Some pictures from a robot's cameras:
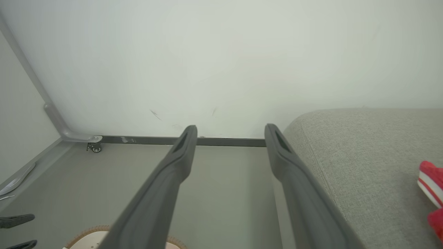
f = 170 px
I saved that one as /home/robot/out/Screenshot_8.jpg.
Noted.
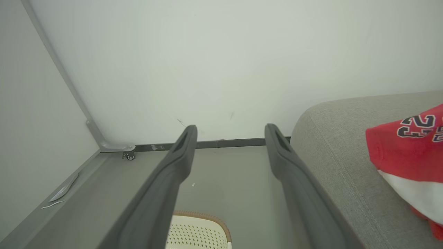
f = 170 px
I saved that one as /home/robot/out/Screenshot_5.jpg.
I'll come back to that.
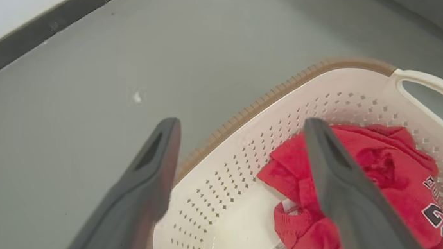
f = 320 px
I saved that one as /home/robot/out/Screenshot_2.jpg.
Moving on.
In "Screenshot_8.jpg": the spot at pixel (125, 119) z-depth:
74.9 cm
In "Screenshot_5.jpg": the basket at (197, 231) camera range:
46.6 cm
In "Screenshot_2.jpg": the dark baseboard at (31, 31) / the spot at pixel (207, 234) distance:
46.0 cm
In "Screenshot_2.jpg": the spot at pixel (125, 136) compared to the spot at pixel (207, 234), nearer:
the spot at pixel (207, 234)
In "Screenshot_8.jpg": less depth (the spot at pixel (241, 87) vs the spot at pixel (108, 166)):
the spot at pixel (241, 87)
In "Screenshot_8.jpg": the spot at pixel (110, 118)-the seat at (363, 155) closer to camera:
the seat at (363, 155)
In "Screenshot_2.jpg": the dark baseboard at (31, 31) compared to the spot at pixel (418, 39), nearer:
the spot at pixel (418, 39)
